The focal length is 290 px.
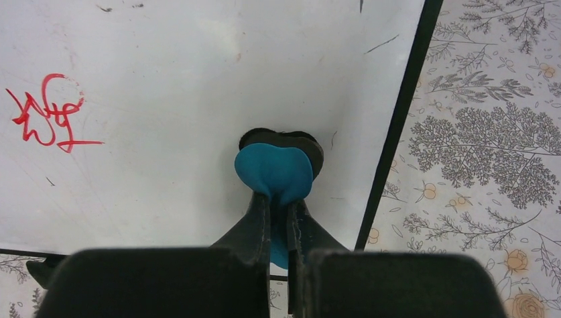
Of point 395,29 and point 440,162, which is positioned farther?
point 440,162

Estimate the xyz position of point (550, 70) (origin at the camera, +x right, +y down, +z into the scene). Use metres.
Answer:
(0.285, -0.093, 0.303)

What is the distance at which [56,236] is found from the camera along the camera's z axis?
0.206 meters

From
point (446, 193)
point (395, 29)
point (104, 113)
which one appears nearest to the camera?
point (395, 29)

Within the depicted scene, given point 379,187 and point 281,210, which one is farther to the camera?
point 379,187

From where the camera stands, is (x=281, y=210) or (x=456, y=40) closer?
(x=281, y=210)

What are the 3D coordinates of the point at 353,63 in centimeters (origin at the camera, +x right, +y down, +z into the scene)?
(3.0, -3.9, 11.8)

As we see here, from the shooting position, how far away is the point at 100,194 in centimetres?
17.5

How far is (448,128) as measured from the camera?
0.283m

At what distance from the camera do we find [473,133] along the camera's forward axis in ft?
0.925

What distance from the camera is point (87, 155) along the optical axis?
0.515 feet

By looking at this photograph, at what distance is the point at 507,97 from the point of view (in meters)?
0.294

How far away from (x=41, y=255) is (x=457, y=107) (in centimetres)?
39.2

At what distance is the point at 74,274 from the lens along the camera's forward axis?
1.30 inches

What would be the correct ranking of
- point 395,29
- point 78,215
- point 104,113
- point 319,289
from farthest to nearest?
point 78,215
point 104,113
point 395,29
point 319,289

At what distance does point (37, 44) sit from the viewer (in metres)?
0.122

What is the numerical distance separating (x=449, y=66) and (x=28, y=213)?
385mm

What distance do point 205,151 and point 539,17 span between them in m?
0.400

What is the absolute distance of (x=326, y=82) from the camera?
124 millimetres

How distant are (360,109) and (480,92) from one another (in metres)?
0.240

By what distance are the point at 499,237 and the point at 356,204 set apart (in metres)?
0.182

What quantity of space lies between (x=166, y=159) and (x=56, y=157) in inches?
2.54

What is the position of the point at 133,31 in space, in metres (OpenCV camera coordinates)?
(-0.058, -0.050, 0.114)
